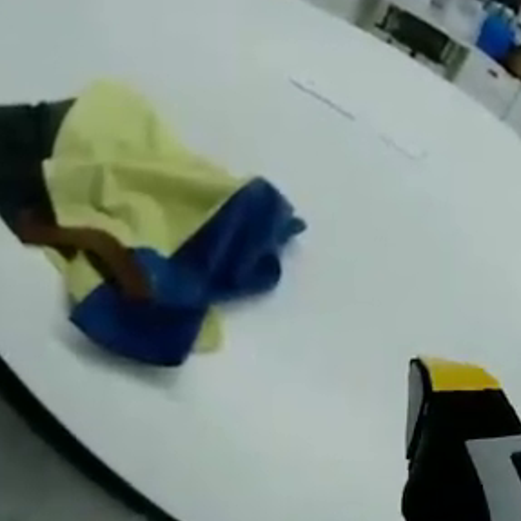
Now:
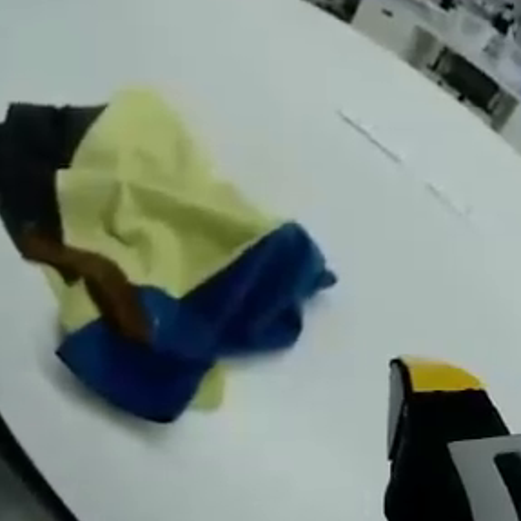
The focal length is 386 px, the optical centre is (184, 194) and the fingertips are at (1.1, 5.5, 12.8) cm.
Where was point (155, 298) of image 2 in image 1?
[149, 258]
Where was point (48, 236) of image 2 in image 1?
[42, 221]
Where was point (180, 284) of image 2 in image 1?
[168, 244]
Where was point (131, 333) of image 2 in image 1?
[133, 291]
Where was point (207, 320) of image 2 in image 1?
[197, 272]
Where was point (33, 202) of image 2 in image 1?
[24, 193]
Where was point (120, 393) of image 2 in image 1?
[130, 345]
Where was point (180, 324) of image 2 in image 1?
[174, 277]
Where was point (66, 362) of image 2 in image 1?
[79, 325]
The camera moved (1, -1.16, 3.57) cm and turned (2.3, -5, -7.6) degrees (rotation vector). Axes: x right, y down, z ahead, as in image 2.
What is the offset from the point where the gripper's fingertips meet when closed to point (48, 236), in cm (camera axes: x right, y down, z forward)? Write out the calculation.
In image 1: (42, 221)
Lens distortion: small
Corrected for the turn = (42, 221) rotated by (-2.3, 5, 7.6) degrees = (75, 219)
Shift in x = 75 - 48 = 27 px
Pixels from centre = 75 - 184 = -109 px
Depth = (focal length * move right - pixels from centre * move ahead) / shift = (386 * 1 - (-109) * 3.57) / 27 = (386 - (-389.13)) / 27 = 775.13 / 27 = 28.7 cm
Right of the camera ≈ -10.7 cm
Down from the camera ≈ 3.3 cm
Offset = (right, down, depth) - fingertips = (-10.7, 3.3, 28.7) - (1.1, 5.5, 12.8) = (-11.8, -2.2, 15.9) cm
Would closing now pinch that exact spot? no
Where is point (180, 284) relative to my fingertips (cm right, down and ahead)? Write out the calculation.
In image 1: (168, 244)
Lens distortion: small
Corrected for the turn = (168, 244) rotated by (-2.3, 5, 7.6) degrees = (194, 259)
Shift in y = 259 - 284 = -25 px
Pixels from centre = 259 - 194 = 65 px
Depth = (focal length * move down - pixels from centre * move ahead) / shift = (386 * (-1.16) - 65 * 3.57) / (-25) = (-447.76 - 232.05) / (-25) = -679.81 / (-25) = 27.2 cm
Right of the camera = (x - centre x) * depth / focal length = (180 - 184) * 27.2 / 386 = -0.3 cm
Down from the camera = (y - centre y) * depth / focal length = (284 - 194) * 27.2 / 386 = 6.3 cm
Offset = (right, down, depth) - fingertips = (-0.3, 6.3, 27.2) - (1.1, 5.5, 12.8) = (-1.4, 0.8, 14.4) cm
Would closing now pinch that exact spot? no
